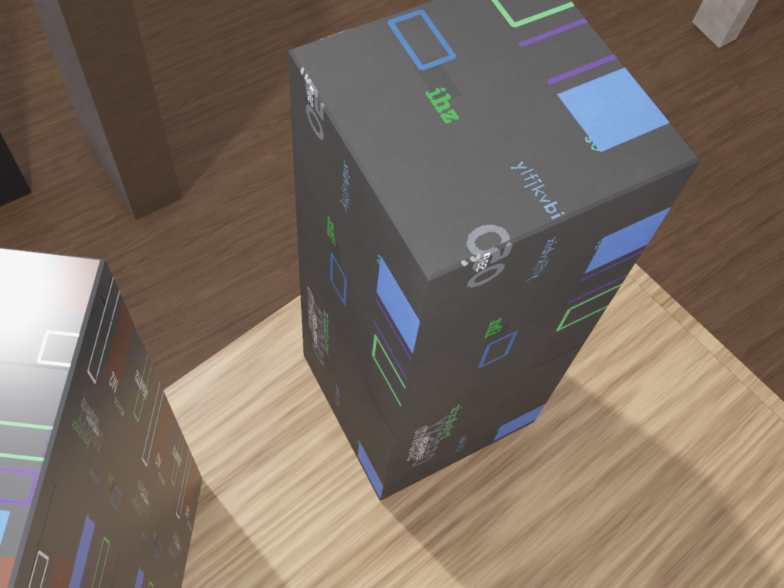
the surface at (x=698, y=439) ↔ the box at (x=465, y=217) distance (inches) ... 8.9
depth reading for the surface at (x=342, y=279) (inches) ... 10.1
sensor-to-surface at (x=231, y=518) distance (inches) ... 13.6
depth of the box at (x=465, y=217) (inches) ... 7.6
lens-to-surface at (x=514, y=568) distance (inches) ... 13.5
